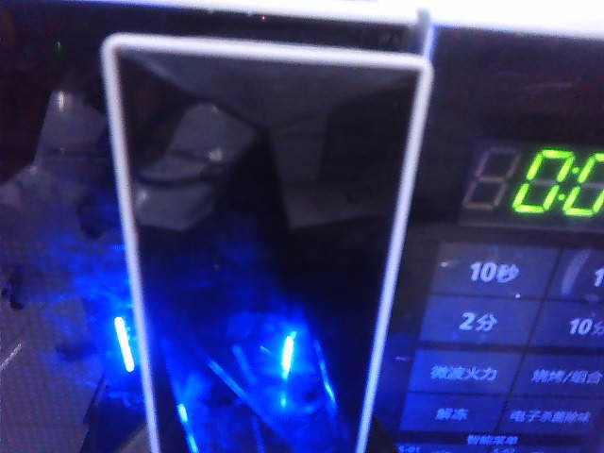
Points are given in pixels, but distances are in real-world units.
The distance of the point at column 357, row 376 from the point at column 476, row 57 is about 0.062 meters.
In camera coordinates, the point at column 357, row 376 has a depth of 0.072 meters.
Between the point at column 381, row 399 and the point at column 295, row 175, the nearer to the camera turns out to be the point at column 295, row 175.
